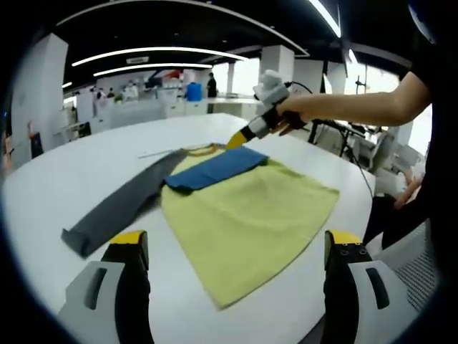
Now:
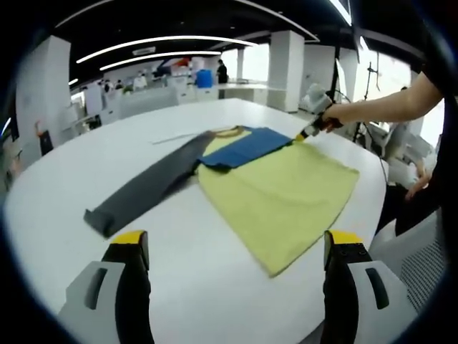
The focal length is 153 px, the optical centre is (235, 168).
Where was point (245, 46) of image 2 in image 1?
[236, 60]
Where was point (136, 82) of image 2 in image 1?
[127, 92]
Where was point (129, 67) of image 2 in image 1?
[122, 75]
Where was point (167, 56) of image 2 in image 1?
[159, 67]
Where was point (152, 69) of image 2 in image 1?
[144, 79]
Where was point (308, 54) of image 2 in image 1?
[297, 68]
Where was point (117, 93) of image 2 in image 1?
[108, 101]
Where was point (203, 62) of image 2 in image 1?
[194, 75]
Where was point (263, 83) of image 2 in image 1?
[252, 98]
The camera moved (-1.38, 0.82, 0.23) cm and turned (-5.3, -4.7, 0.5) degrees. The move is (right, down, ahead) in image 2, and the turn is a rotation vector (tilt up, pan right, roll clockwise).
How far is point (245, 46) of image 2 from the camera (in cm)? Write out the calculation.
Match in image 1: (236, 60)
Lens distortion: too large to triangulate
Estimated depth ≈ 472.8 cm
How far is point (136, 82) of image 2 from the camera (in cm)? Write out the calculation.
Match in image 1: (127, 92)
Lens distortion: too large to triangulate
Estimated depth ≈ 409.1 cm
